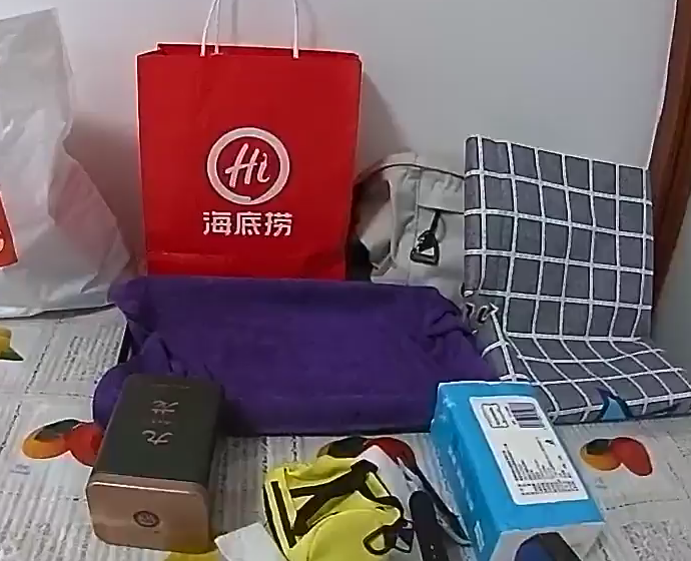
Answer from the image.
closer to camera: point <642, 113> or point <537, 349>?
Point <537, 349>

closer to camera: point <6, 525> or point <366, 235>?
Point <6, 525>

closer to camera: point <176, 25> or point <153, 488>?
Point <153, 488>

